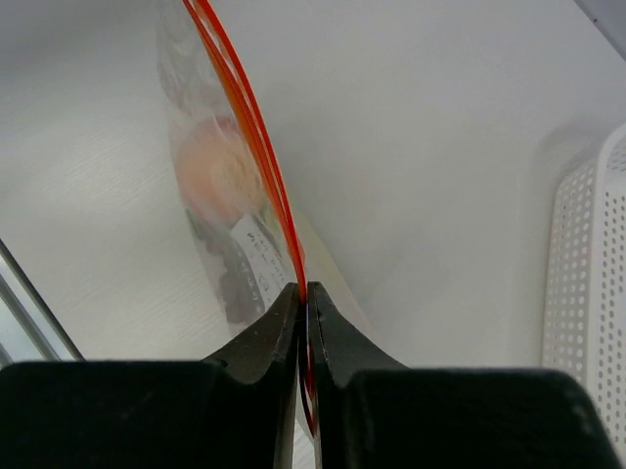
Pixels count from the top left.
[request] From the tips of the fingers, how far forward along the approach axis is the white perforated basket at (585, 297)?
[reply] about 9.2 centimetres
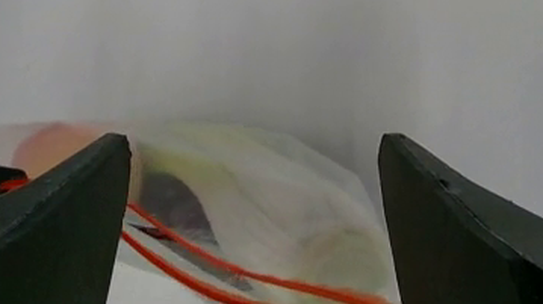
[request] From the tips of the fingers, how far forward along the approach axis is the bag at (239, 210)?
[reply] about 10.4 centimetres
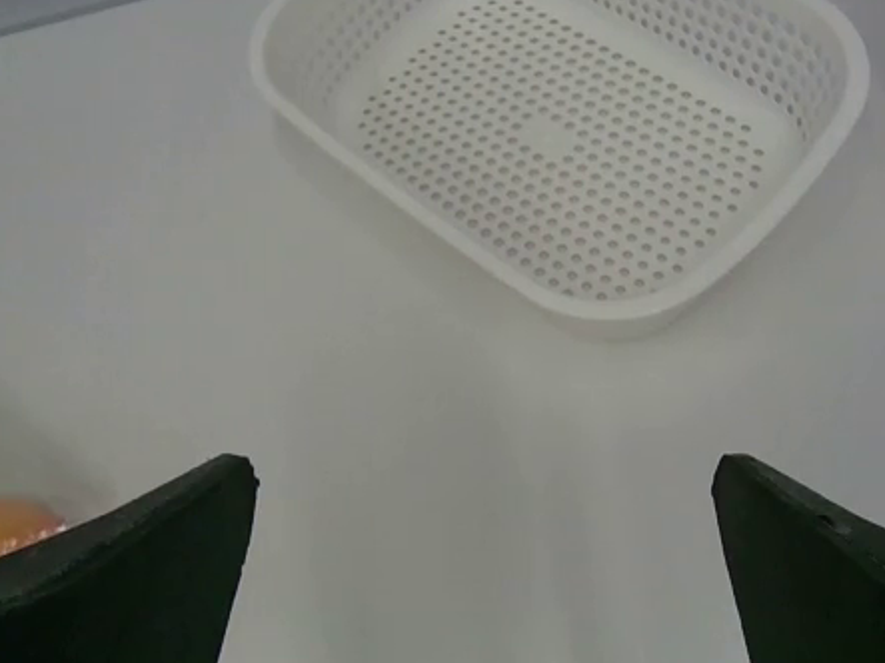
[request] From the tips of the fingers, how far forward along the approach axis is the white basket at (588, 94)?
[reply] about 40.1 centimetres
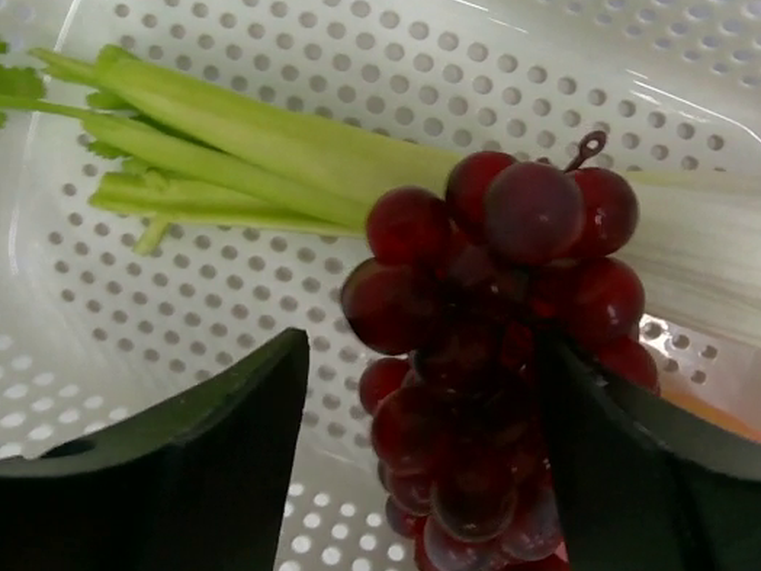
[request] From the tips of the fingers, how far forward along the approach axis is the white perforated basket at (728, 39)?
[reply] about 8.7 centimetres
